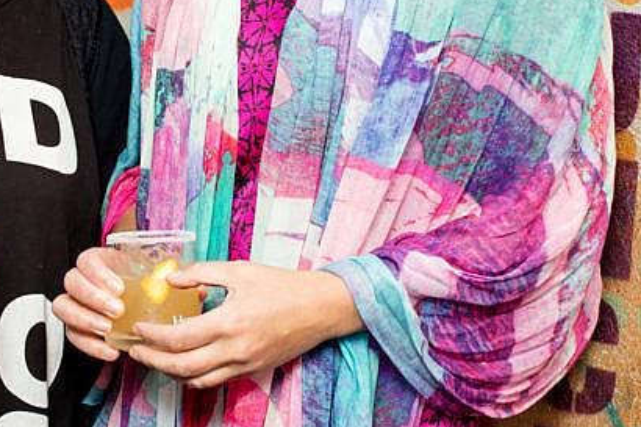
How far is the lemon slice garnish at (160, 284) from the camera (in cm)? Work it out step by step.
Opposite edges: (177, 261), (148, 300)
Actual span ≈ 4.8 cm
Span in pixels = √((177 - 148)² + (300 - 261)²) = 49 px
Focal length ≈ 1660 px
Depth = focal length × actual span / span in pixels = 1660 × 4.8 / 49 = 162.6 cm
